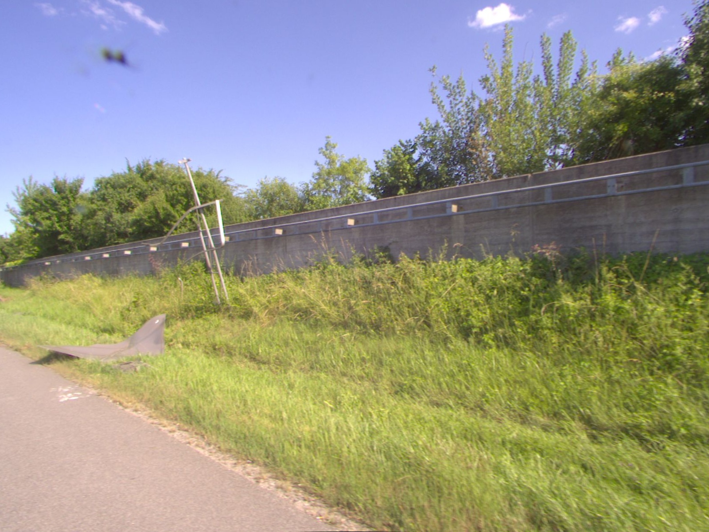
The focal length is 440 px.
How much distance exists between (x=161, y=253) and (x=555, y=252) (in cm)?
1417

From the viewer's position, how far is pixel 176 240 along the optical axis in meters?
15.3

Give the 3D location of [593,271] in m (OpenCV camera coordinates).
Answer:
(3.19, 0.07, 5.85)

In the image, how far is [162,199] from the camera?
18.2 meters

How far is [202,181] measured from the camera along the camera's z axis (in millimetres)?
18702

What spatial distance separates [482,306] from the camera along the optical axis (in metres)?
6.34

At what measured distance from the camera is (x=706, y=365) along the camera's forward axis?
430 centimetres

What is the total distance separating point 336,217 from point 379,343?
3467mm

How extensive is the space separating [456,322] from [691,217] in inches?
129

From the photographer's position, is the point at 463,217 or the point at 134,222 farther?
the point at 134,222

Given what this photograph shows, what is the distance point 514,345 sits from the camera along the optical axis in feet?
18.8

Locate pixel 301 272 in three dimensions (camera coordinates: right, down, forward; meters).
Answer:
(-1.27, 0.16, 10.38)

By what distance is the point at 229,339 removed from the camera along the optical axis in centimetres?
878

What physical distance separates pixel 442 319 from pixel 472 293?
26.6 inches

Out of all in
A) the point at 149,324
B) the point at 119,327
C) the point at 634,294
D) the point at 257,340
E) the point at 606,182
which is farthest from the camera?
the point at 119,327

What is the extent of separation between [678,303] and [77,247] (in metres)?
29.5

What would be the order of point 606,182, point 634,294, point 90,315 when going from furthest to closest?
point 90,315, point 606,182, point 634,294

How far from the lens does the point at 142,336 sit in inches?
398

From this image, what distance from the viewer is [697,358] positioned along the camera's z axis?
439 cm

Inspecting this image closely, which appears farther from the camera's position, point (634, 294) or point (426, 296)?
point (426, 296)

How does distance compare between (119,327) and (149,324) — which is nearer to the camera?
(149,324)

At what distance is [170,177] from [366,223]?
1620 centimetres

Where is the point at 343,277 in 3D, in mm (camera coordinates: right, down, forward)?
(-220, 214, 8456)
